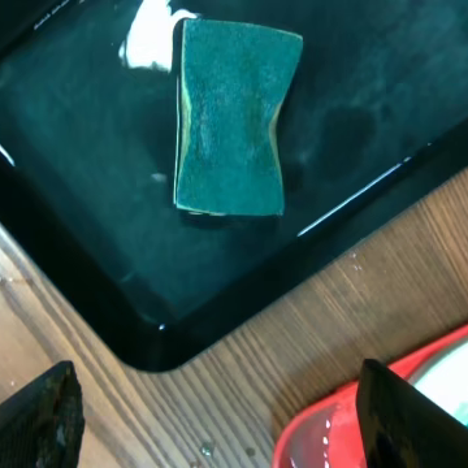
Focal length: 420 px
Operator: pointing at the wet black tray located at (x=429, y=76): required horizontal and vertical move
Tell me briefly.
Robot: Adjust 11.2 centimeters right and 5.0 centimeters up.
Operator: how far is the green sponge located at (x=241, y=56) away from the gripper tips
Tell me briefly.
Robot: 14.9 centimeters, roughly.
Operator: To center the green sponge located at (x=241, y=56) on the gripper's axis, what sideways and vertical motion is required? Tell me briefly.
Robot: Shift 1.0 centimeters right and 6.1 centimeters up.
